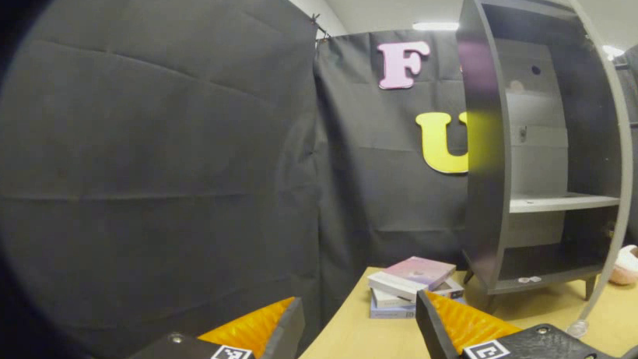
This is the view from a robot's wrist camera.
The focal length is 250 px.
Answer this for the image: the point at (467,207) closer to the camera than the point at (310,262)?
yes
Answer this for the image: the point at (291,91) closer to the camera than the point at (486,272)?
no
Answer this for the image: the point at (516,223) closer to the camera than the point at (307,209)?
yes
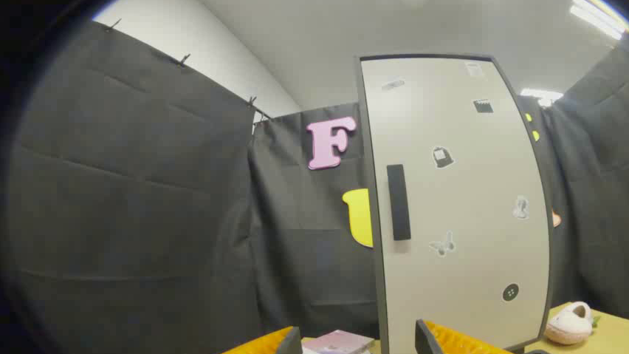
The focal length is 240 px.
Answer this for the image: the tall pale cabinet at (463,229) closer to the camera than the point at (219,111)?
yes
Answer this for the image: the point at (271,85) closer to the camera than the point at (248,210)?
no
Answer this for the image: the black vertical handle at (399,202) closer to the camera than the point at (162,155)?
yes
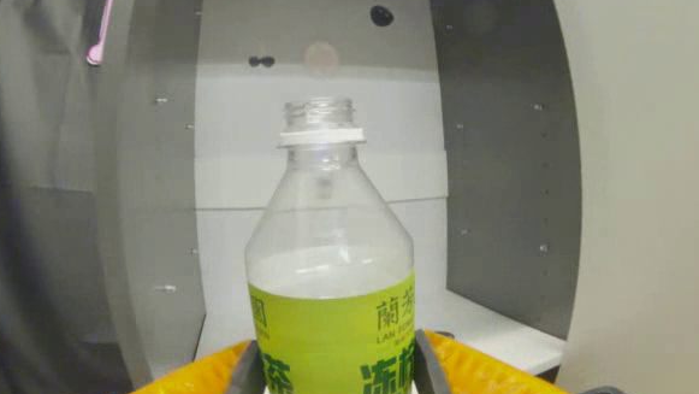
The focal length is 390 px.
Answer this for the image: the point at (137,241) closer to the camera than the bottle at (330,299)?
no
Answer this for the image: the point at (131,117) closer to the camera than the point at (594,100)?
yes
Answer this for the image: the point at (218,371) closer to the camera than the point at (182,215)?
yes
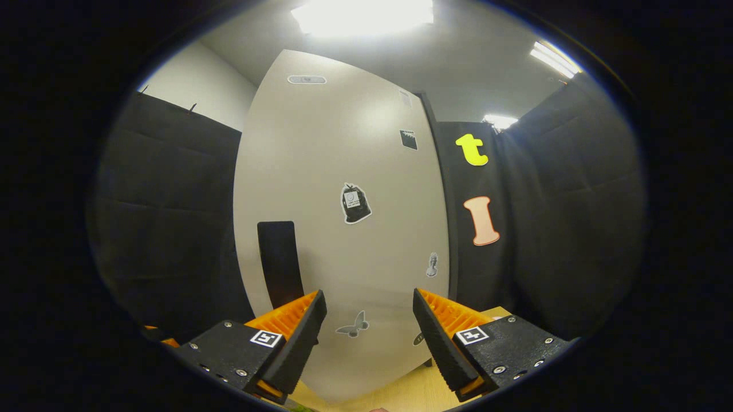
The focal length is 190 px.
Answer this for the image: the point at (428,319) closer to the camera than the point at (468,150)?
yes
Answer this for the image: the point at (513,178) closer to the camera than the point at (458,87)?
yes
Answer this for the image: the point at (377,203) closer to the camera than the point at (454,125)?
yes
